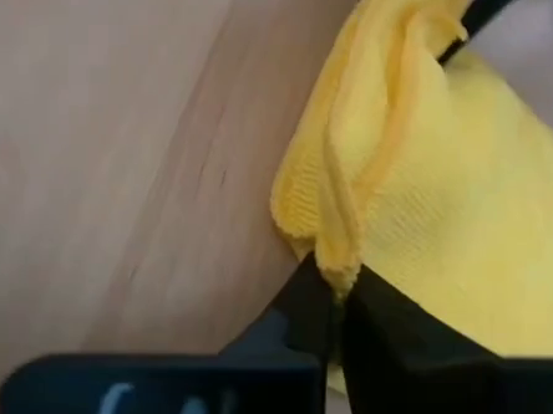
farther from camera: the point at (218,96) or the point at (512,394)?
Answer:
The point at (218,96).
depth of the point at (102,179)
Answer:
93 mm.
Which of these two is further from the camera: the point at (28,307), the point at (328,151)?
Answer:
The point at (328,151).
